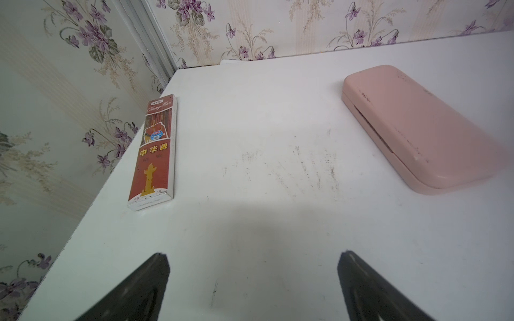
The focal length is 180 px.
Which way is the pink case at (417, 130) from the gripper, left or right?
right
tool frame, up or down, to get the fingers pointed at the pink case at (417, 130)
up
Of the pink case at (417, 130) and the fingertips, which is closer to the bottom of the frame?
the fingertips
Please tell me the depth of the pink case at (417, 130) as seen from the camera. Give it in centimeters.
approximately 17.6 centimetres
